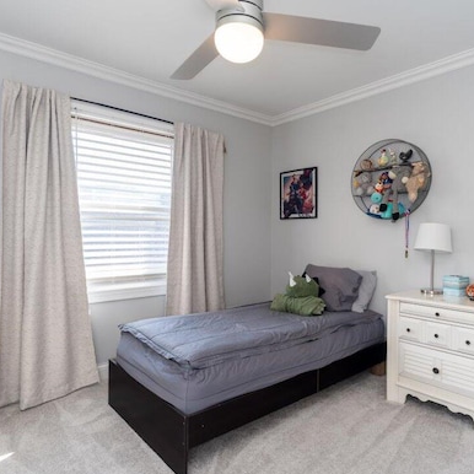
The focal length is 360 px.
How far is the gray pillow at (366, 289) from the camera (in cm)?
315.6
